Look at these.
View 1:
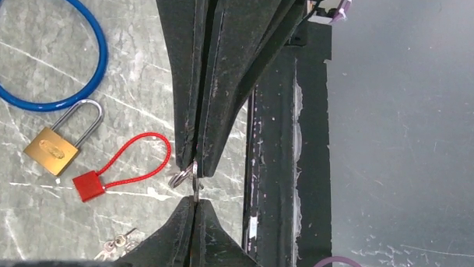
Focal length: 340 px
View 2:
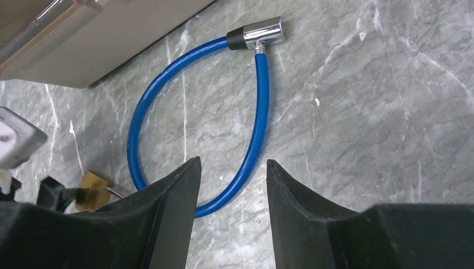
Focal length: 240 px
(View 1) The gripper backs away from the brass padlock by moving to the right.
